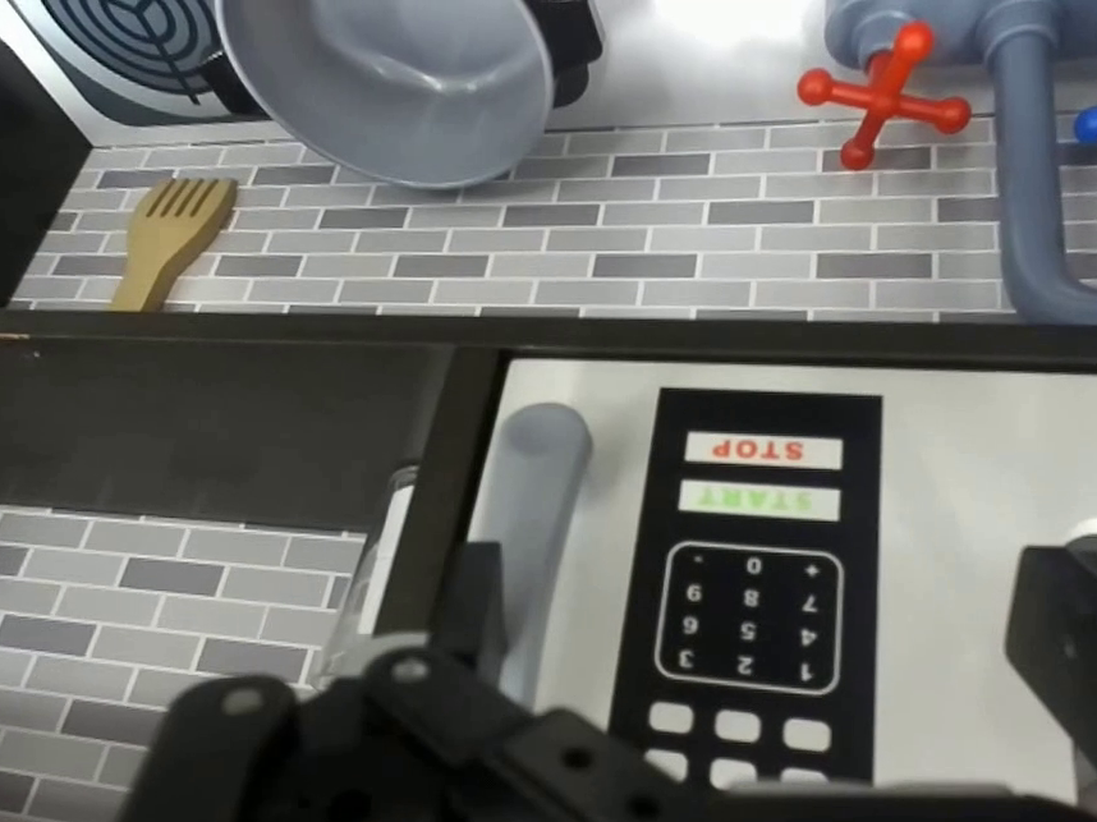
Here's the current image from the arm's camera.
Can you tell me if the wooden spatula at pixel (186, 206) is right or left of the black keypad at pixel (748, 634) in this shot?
left
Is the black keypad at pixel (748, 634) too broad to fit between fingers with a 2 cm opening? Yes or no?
yes
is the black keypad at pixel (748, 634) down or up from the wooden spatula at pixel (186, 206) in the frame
down
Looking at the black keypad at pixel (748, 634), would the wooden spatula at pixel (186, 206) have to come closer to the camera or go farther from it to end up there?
closer
